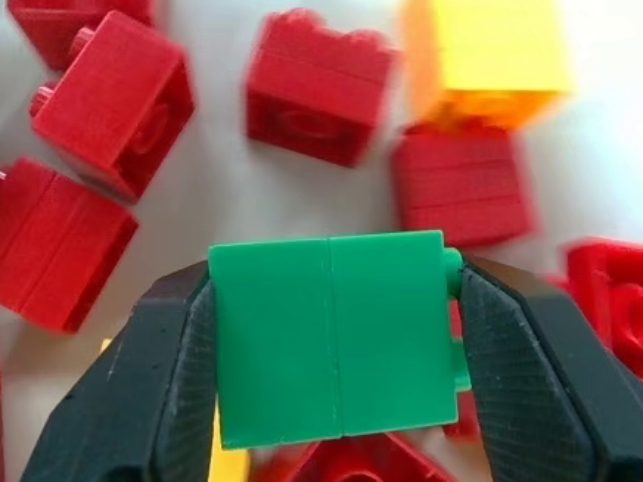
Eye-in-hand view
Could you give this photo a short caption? A robot gripper holds a green toy block above scattered red and yellow ones.
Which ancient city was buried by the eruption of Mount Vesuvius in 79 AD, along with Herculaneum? It was Pompeii.
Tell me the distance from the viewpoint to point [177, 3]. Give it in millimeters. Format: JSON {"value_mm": 158}
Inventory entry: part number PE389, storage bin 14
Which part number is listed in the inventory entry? The part number listed is PE389.
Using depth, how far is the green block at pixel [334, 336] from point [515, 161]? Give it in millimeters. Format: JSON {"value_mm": 76}
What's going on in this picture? Two dark gripper fingers are pinching a green plastic block, with several red blocks and some yellow ones lying on a pale surface behind it.
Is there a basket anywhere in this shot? No, there's no basket in view.
